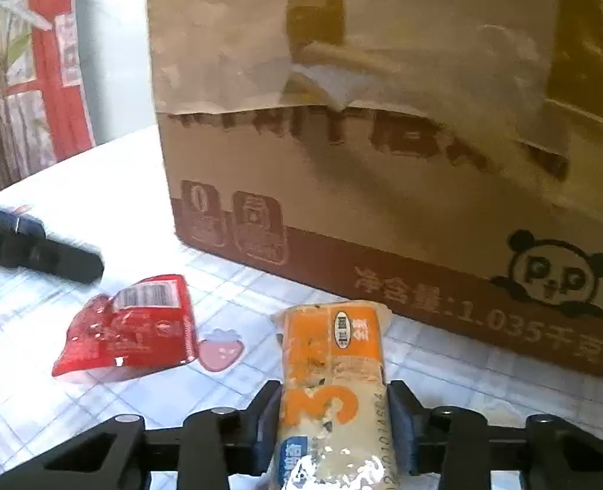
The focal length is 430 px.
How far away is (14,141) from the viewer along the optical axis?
2.083 ft

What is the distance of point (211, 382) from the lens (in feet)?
0.62

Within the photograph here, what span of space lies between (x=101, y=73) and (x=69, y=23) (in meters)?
0.36

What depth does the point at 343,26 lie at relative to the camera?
16.4cm

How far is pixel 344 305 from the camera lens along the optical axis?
6.50 inches

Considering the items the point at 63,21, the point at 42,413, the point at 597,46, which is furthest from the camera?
the point at 63,21

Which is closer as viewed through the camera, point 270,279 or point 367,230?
point 367,230

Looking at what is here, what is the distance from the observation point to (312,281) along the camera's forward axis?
0.792 ft

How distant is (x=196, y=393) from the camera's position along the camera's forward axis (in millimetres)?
182

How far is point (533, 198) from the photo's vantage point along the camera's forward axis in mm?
154

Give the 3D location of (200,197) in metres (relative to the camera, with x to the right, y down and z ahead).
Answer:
(-0.062, -0.029, 0.263)

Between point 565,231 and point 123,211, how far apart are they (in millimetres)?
334

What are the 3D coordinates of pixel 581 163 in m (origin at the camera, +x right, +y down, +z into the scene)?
(0.102, -0.032, 0.136)

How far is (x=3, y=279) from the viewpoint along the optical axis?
274mm

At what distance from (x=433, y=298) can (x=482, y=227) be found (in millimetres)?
46

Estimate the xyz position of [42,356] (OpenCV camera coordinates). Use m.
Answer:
(-0.143, 0.057, 0.204)

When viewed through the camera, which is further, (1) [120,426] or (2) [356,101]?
(2) [356,101]

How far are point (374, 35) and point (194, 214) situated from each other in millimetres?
162

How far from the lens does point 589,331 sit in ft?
0.53

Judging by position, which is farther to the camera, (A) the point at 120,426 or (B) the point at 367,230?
(B) the point at 367,230

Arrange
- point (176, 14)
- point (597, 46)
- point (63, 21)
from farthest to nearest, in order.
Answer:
point (63, 21) → point (176, 14) → point (597, 46)

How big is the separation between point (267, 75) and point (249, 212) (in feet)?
0.26

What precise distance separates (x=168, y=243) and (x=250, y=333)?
4.72 inches
